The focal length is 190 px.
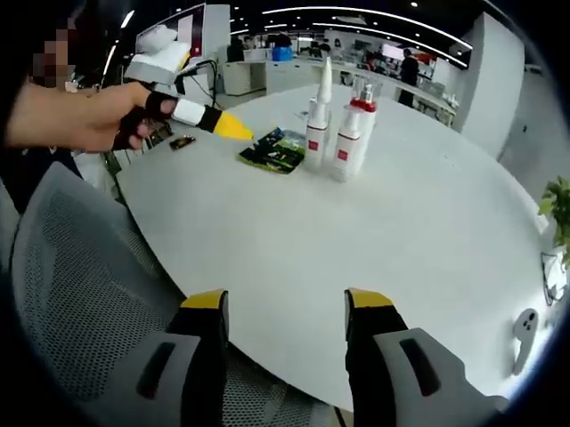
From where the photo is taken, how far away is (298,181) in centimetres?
29.1

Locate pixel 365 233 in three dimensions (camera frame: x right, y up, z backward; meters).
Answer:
(0.101, -0.030, -0.225)

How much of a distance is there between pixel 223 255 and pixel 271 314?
0.087 meters

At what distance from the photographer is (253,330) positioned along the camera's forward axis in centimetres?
15.0

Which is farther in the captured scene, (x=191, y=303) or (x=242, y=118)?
(x=242, y=118)

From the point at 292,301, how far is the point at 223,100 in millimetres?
3701

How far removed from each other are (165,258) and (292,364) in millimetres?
191

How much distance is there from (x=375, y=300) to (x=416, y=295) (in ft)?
0.452

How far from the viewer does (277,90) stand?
254.0cm

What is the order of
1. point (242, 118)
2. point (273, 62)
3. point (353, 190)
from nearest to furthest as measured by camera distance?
point (353, 190) → point (242, 118) → point (273, 62)

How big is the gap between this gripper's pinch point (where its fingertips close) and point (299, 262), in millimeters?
73

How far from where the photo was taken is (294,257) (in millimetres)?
205

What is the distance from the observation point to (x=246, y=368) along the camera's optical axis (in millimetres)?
124

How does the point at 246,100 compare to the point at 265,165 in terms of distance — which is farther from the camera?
the point at 246,100

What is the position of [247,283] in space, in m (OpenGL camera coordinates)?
(-0.041, -0.077, -0.184)

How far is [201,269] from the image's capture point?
191 millimetres

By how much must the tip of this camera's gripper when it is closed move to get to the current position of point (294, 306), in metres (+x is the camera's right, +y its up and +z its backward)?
(-0.004, -0.040, -0.040)

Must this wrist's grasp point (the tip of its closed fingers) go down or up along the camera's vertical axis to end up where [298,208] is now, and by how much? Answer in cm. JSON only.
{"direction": "up", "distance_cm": 5.7}

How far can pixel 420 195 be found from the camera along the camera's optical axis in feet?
0.906

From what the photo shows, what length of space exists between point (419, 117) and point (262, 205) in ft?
2.809

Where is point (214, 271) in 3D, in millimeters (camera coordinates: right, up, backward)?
(-80, -69, -190)

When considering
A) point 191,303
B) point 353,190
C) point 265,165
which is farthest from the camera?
point 265,165

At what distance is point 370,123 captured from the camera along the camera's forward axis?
0.757 feet

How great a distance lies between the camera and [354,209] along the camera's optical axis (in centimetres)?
25.2

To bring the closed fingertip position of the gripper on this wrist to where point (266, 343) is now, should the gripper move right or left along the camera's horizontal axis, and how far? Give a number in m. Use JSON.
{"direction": "left", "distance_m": 0.030}

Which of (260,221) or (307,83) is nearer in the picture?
(260,221)

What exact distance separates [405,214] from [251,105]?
56.6cm
